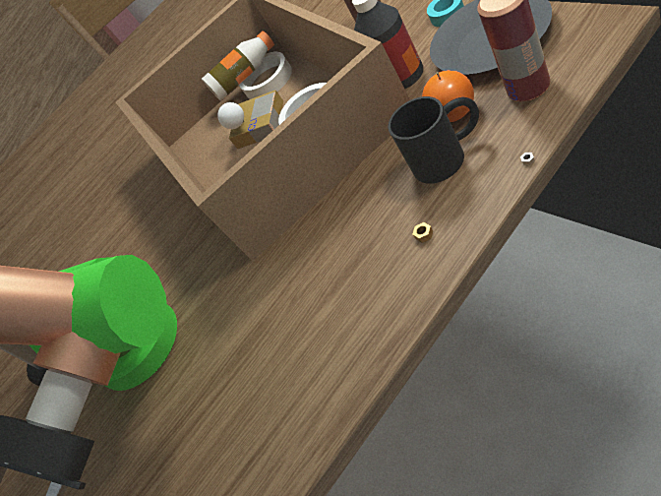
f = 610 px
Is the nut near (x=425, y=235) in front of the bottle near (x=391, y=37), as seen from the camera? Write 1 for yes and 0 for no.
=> 1
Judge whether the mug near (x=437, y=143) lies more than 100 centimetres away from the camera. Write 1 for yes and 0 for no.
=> 0
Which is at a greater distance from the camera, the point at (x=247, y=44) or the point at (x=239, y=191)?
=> The point at (x=247, y=44).
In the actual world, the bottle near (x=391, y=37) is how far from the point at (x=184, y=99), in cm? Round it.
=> 42 centimetres.
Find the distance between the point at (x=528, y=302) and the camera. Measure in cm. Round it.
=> 163 centimetres.
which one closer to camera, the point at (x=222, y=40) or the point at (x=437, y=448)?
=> The point at (x=222, y=40).
